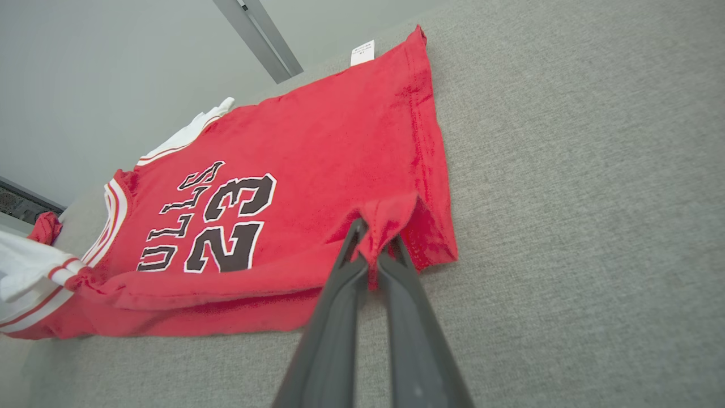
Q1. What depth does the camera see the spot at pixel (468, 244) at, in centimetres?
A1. 15.3 centimeters.

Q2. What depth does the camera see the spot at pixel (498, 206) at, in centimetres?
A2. 15.7 centimeters.

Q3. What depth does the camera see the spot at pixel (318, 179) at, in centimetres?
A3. 21.3 centimeters.

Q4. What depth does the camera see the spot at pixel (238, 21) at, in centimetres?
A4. 57.0 centimeters.

